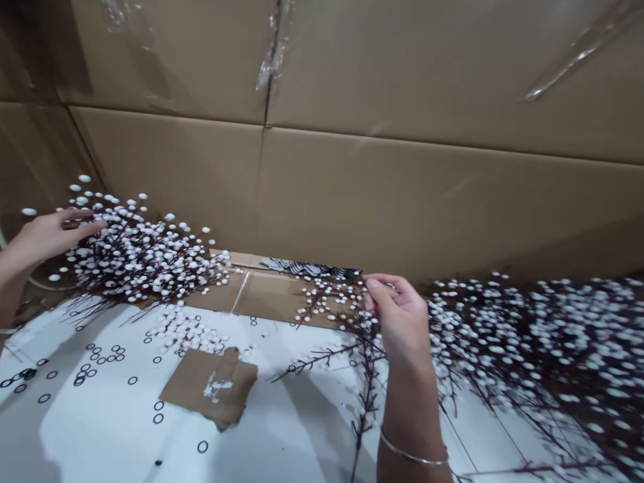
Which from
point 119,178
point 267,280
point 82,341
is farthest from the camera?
point 267,280

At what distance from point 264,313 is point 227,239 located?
251 millimetres

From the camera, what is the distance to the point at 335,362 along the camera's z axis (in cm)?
42.2

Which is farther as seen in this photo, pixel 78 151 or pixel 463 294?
pixel 463 294

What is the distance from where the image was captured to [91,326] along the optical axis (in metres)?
0.321

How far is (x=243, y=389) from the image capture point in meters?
0.313

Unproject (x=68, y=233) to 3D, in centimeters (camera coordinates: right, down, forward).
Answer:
(-33.2, -1.5, 21.2)

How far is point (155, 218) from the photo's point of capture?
43.6cm

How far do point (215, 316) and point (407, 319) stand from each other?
0.370 metres

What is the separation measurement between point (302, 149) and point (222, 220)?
9.87 inches

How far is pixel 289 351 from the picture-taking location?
0.410m

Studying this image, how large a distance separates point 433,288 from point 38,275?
88.1cm

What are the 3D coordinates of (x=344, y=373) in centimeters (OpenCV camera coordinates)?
(3.8, 32.4, 41.5)

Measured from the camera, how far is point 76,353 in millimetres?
278

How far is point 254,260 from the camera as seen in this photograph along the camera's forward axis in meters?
0.640

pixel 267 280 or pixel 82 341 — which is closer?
pixel 82 341

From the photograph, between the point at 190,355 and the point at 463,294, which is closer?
the point at 190,355

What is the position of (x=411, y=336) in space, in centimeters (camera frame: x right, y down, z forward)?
(9.1, 13.7, 26.1)

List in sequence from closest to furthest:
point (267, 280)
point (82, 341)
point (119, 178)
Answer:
1. point (82, 341)
2. point (119, 178)
3. point (267, 280)

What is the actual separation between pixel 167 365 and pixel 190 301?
0.164 metres

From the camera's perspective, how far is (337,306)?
21.26 inches

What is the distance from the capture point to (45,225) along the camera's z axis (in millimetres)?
201

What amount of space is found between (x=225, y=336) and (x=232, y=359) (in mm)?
61
